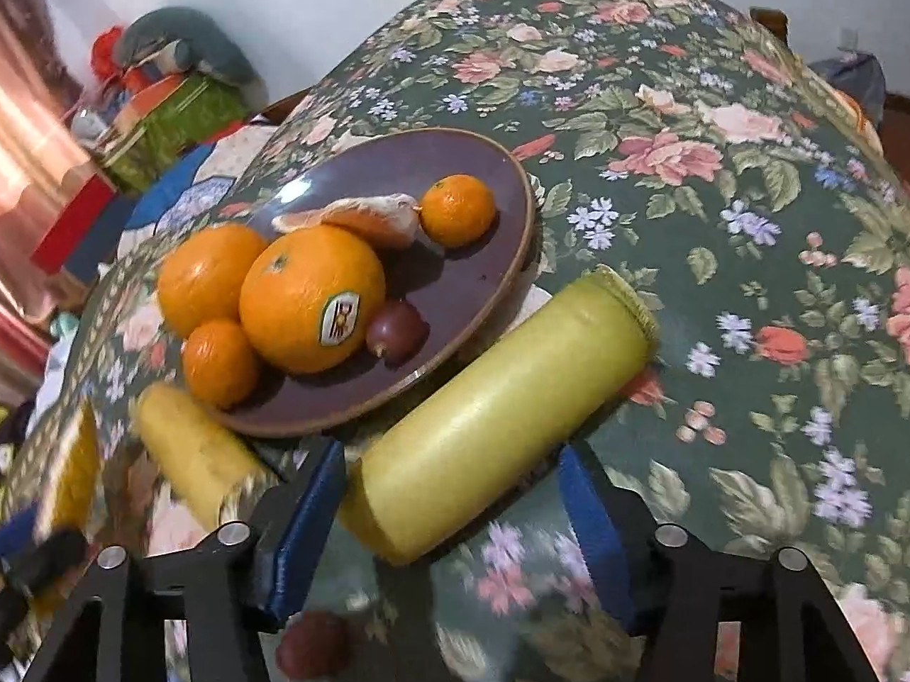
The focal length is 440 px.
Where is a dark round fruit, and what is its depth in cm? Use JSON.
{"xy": [397, 329], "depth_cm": 15.6}
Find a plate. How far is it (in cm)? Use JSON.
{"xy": [456, 291], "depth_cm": 17.7}
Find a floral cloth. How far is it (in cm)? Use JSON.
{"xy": [815, 361], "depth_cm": 11.9}
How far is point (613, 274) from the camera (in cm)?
12.4
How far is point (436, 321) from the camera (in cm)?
16.8
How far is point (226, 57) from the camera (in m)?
1.184
